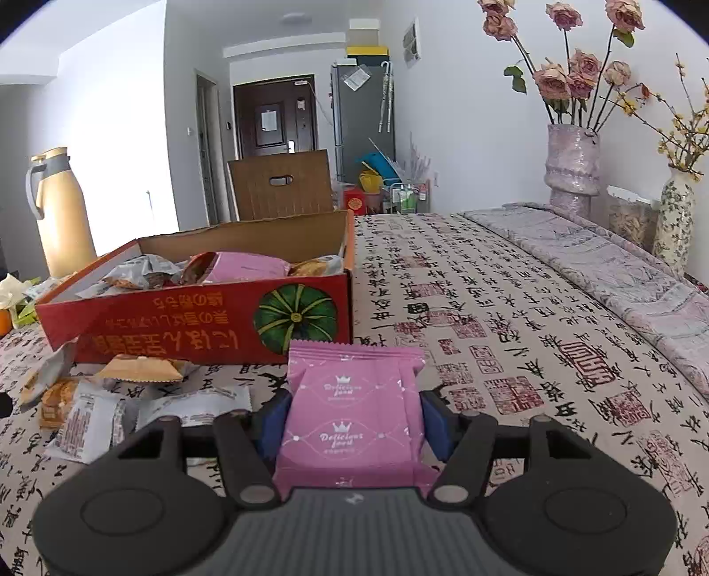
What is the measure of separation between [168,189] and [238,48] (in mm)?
2682

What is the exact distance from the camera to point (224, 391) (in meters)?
0.20

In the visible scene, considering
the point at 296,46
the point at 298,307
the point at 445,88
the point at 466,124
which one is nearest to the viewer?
the point at 298,307

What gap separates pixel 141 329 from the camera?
0.22 meters

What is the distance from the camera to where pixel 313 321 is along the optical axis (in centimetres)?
22.2

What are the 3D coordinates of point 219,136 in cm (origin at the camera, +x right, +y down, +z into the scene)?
(-168.6, -227.6, 337.5)

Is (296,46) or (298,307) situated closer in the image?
(298,307)

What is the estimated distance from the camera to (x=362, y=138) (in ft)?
8.93

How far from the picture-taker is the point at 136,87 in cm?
178.9

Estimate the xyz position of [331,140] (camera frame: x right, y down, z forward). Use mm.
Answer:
(-348, -2545, 4185)

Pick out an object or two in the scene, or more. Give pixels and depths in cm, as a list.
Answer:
- pink snack packet [355,399]: 13.2 cm
- folded cloth [621,266]: 36.9 cm

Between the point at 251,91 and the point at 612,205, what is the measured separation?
4843 millimetres

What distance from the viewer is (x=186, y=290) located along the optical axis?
206mm

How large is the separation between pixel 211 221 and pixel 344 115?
6.073 ft

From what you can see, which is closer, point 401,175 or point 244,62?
point 401,175

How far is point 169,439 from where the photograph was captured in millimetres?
71

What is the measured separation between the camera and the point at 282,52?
11.123 feet

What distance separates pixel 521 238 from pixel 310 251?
1.112 ft
